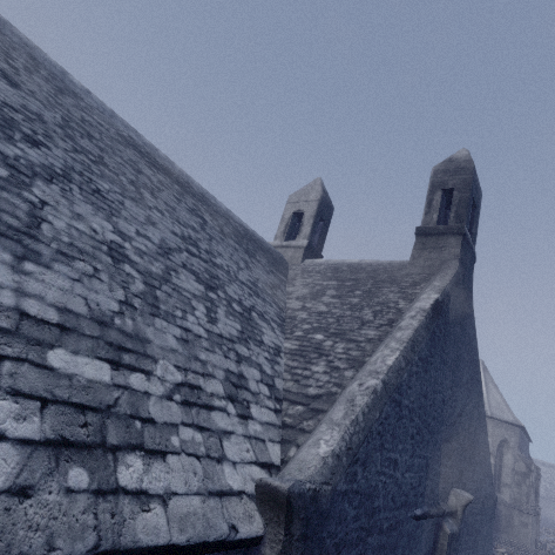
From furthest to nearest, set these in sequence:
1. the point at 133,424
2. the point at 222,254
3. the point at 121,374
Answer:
the point at 222,254 → the point at 121,374 → the point at 133,424

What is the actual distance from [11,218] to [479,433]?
1277 cm

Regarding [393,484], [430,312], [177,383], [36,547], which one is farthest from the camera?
[430,312]

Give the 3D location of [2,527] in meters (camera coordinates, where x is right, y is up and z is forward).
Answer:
(-1.39, -1.27, 2.00)

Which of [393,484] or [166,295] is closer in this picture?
[166,295]

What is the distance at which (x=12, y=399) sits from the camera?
250 centimetres

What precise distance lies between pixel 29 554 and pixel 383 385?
4295mm

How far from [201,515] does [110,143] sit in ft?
22.5

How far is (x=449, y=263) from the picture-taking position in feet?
31.7

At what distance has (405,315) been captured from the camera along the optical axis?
7.48 metres

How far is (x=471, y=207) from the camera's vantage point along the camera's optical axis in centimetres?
1071

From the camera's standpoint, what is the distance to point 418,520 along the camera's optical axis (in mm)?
7178

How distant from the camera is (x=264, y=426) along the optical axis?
187 inches

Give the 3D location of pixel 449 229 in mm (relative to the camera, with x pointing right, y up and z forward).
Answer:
(4809, 1336, 10202)

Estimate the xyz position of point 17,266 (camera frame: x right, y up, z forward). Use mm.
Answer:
(-2200, 92, 3278)

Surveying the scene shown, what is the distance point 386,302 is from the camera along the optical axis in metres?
8.57

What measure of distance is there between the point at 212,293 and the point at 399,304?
4.32 meters

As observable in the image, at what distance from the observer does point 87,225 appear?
459 cm

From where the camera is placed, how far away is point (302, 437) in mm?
4837

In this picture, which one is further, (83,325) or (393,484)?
(393,484)

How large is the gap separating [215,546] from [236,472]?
73cm

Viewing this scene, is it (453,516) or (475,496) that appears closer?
(453,516)

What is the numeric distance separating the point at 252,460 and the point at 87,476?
196cm
